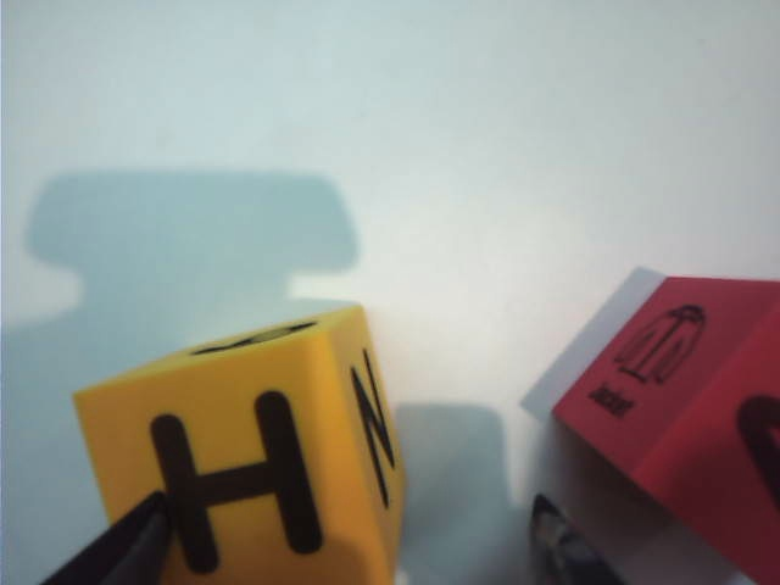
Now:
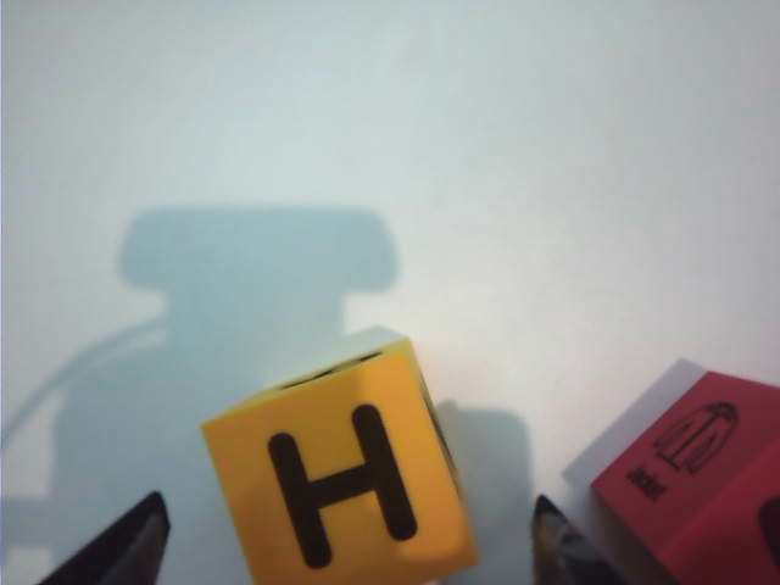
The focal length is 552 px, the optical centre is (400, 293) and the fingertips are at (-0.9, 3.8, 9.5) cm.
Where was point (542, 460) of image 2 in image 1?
[498, 392]
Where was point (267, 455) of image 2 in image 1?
[149, 438]
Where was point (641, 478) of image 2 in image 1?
[605, 396]
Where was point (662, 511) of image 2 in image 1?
[631, 428]
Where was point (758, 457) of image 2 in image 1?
[733, 356]
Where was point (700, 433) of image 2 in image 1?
[664, 340]
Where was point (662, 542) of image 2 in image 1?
[634, 462]
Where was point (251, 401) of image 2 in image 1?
[139, 371]
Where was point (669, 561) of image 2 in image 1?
[645, 481]
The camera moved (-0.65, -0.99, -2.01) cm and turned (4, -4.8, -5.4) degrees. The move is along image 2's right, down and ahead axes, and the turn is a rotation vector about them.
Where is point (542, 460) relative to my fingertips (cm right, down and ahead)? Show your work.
Match in image 1: (498, 392)
Lens distortion: small
Without the rotation = (498, 392) rotated by (-4, 4.8, 5.4) degrees = (536, 446)
Disparity in y = 446 - 460 = -14 px
Pixels from centre = 446 - 293 = 153 px
Depth = (focal length * move down - pixels from centre * move ahead) / disparity = (552 * (-0.99) - 153 * (-2.01)) / (-14) = (-546.48 - (-307.53)) / (-14) = -238.95 / (-14) = 17.1 cm
Right of the camera = (x - centre x) * depth / focal length = (542 - 400) * 17.1 / 552 = 4.4 cm
Down from the camera = (y - centre y) * depth / focal length = (460 - 293) * 17.1 / 552 = 5.2 cm
From the fingertips = (right, down, depth) - fingertips = (4.4, 5.2, 17.1) - (-0.9, 3.8, 9.5) = (5.3, 1.4, 7.6) cm
Between the fingers? no
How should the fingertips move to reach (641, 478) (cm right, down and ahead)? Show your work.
Match in image 1: (605, 396)
Lens distortion: small, but the point shifts too little to triangulate reliably
Depth ≈ 15.1 cm
Right of the camera = (x - centre x) * depth / focal length = (641 - 400) * 15.1 / 552 = 6.6 cm
Down from the camera = (y - centre y) * depth / focal length = (478 - 293) * 15.1 / 552 = 5.1 cm
From the fingertips = (right, down, depth) - fingertips = (6.6, 5.1, 15.1) - (-0.9, 3.8, 9.5) = (7.5, 1.3, 5.6) cm
Between the fingers? no
